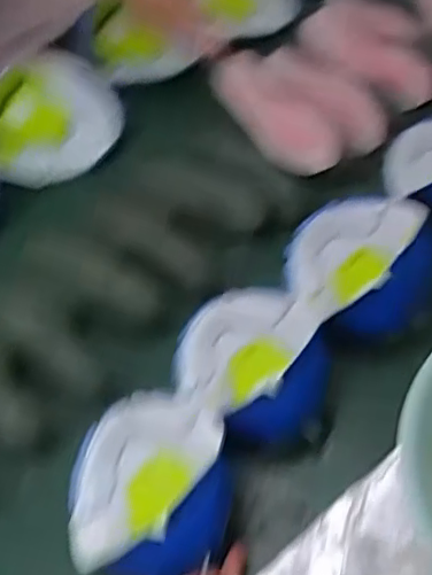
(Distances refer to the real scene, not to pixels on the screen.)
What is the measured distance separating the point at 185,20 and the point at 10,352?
56.5 cm

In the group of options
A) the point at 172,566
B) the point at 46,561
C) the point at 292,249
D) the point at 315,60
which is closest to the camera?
the point at 172,566

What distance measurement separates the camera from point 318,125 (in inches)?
32.90

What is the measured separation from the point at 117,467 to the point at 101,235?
277mm

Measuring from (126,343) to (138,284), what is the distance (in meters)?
0.062

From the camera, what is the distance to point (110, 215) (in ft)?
2.618

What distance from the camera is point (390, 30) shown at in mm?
922

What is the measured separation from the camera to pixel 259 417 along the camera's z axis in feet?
1.965

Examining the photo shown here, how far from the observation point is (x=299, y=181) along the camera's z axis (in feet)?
2.714

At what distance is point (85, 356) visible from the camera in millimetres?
698

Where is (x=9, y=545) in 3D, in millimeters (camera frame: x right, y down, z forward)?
(-193, 246, 663)

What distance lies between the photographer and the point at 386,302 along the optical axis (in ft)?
2.140

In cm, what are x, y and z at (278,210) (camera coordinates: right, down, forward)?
(7.4, -8.8, 79.3)

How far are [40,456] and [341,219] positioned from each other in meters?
0.402

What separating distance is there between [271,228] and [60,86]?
35.5 cm

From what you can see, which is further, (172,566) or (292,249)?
(292,249)

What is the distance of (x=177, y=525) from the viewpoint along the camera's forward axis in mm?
548

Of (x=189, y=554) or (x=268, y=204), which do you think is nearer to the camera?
(x=189, y=554)

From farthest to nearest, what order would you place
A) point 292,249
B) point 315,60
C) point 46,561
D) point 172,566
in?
point 315,60 → point 292,249 → point 46,561 → point 172,566

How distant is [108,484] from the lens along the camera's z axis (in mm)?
628

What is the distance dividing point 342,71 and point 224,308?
33.6cm

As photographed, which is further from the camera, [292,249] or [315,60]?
[315,60]

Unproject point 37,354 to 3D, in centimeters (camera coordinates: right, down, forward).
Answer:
(-17.3, 6.7, 69.4)
